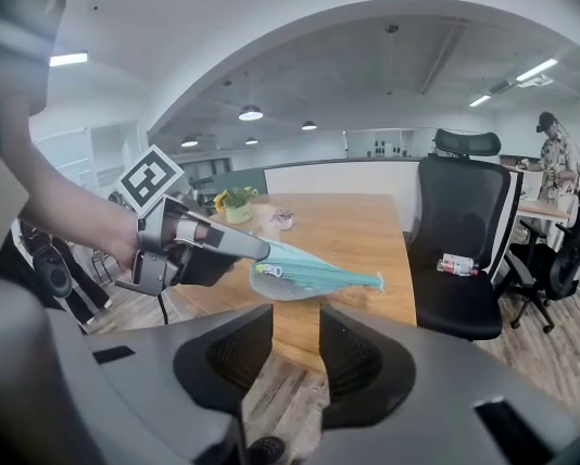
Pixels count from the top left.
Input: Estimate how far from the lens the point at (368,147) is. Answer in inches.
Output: 210.2 inches.
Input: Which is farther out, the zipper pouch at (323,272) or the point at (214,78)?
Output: The point at (214,78).
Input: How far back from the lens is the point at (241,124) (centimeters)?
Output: 472.1 centimeters.
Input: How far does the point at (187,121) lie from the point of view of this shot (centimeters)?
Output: 363.9 centimeters.
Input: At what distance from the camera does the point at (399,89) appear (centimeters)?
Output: 320.5 centimeters.
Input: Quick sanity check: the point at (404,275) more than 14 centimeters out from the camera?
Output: Yes.
